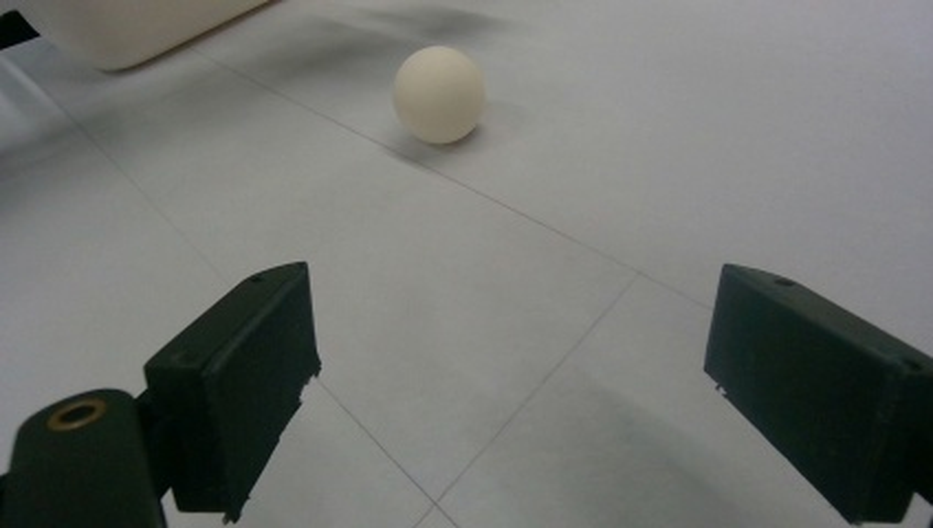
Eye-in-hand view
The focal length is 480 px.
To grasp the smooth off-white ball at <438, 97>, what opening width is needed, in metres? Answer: Probably around 0.038 metres.
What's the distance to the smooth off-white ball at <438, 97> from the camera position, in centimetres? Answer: That's 19.2 centimetres.
